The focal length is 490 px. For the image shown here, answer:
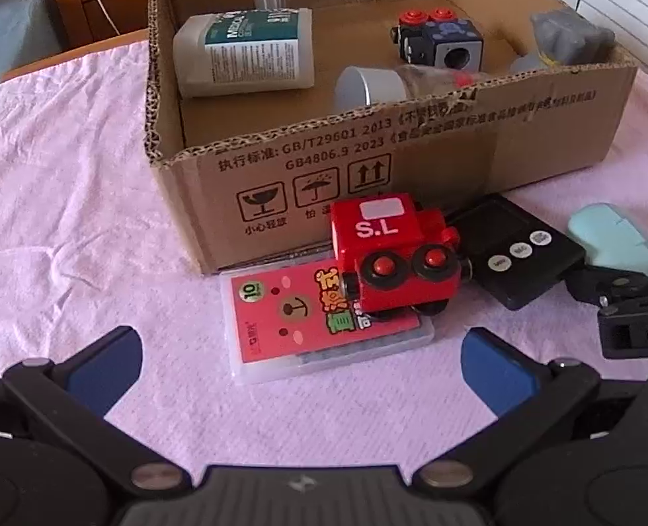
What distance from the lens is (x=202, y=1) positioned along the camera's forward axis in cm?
34.5

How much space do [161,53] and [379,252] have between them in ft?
0.538

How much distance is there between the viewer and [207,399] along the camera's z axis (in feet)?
0.662

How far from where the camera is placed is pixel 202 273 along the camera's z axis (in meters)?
0.233

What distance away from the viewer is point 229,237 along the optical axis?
21.6cm

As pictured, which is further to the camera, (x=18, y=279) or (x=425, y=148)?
(x=18, y=279)

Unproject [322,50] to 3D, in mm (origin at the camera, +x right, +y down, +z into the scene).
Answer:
(0, -152, 333)

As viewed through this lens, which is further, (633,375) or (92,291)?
(92,291)

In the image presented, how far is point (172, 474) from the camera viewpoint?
0.207 feet

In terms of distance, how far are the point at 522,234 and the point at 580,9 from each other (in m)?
0.569

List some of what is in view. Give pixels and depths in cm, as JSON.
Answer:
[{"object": "toy train", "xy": [394, 257], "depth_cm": 19.4}, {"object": "small jar", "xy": [387, 85], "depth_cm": 20.4}, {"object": "toy block", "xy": [440, 39], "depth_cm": 27.7}, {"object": "flat card case", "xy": [328, 326], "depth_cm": 21.0}, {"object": "cardboard box", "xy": [374, 161], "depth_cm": 20.7}, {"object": "big bottle", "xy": [242, 55], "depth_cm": 26.2}]

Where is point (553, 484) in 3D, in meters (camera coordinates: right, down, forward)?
(0.031, 0.031, 0.058)

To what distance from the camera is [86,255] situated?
0.811 ft

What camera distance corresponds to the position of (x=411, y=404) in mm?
198

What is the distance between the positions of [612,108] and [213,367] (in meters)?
0.244

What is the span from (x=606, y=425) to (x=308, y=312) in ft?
0.474

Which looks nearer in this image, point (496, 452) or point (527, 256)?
point (496, 452)

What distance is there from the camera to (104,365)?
0.112m
